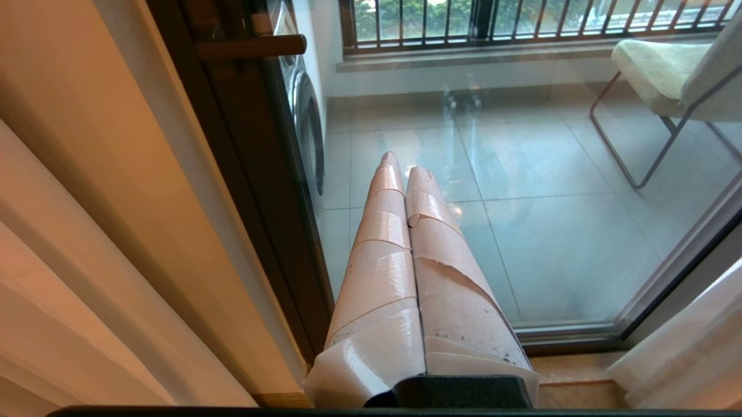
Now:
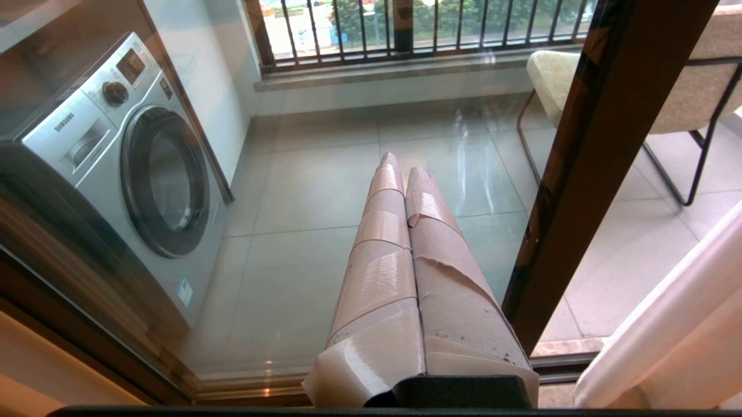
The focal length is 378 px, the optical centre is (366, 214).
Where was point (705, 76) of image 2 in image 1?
out of view
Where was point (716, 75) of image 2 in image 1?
out of view
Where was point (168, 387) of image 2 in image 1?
[301, 319]
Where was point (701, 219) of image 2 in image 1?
out of view
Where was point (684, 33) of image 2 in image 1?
out of view
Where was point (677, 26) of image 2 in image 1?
out of view
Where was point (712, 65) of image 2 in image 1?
out of view
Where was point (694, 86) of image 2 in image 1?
out of view
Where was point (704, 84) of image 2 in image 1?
out of view
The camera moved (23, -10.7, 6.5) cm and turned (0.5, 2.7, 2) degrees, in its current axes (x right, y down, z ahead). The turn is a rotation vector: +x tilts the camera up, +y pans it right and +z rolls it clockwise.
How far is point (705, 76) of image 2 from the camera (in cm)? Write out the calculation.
Match in image 1: out of view, so can't triangulate
Estimated depth: about 107.5 cm
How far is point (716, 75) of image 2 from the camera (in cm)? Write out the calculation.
Match in image 1: out of view, so can't triangulate
Estimated depth: about 107.5 cm
